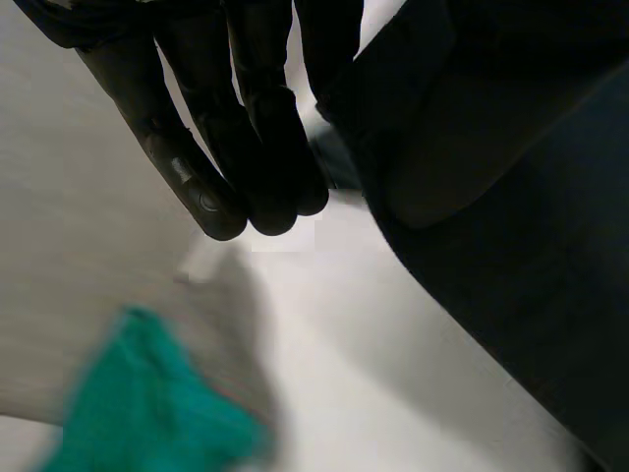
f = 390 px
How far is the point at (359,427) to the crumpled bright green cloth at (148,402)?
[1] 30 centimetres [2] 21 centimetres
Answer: 2
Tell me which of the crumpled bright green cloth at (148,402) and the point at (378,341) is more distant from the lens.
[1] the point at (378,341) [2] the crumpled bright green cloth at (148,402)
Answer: 2
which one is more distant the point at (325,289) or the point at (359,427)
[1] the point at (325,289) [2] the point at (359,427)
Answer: 1
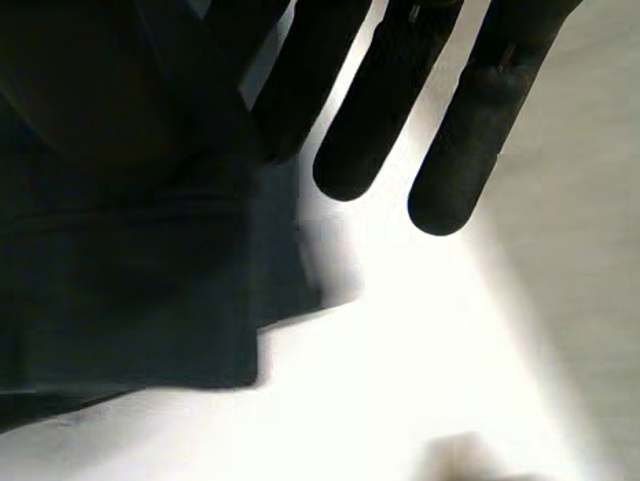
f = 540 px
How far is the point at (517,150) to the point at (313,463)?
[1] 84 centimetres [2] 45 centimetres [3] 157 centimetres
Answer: 2
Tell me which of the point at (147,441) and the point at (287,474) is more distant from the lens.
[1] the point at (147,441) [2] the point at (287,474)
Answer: 2
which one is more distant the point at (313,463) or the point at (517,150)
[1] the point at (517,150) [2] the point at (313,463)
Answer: 1
